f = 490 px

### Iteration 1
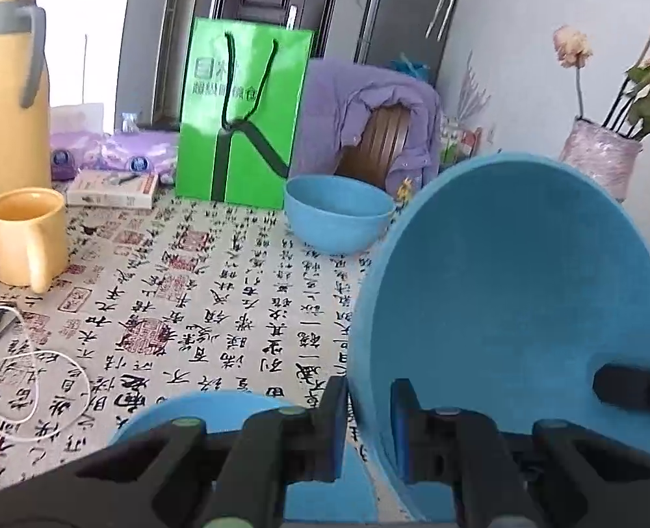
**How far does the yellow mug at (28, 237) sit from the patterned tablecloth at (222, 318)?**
21.3 centimetres.

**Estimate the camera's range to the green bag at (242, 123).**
67.0 centimetres.

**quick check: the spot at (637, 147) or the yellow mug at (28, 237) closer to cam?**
The yellow mug at (28, 237).

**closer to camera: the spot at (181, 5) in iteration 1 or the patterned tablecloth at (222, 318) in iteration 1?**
The patterned tablecloth at (222, 318) in iteration 1.

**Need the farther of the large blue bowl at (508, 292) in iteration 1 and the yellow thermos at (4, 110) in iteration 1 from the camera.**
The yellow thermos.


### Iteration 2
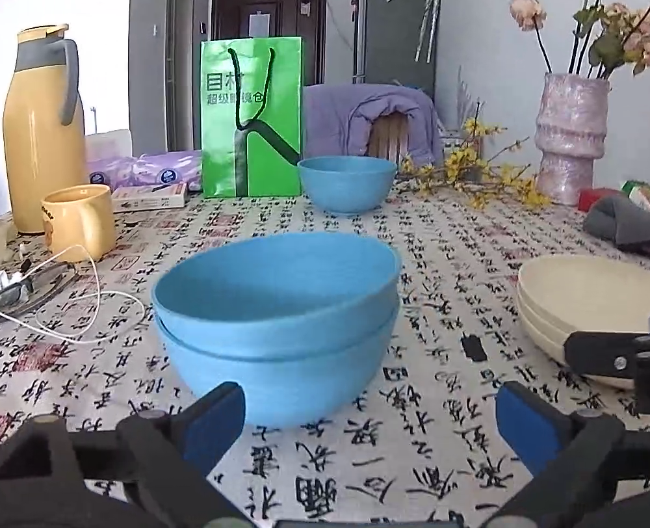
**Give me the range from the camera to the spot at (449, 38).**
276.8 centimetres.

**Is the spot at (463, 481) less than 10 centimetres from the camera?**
No.

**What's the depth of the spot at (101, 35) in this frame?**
251.9 centimetres.

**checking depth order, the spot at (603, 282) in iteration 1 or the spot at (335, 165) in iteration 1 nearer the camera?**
The spot at (603, 282) in iteration 1.

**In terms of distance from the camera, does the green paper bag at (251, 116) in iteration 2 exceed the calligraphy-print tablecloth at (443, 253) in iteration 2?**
Yes.

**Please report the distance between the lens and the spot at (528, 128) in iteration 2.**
174.4 centimetres.

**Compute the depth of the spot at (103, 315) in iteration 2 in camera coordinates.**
41.6 centimetres.

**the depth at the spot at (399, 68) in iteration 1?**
270.8 centimetres.

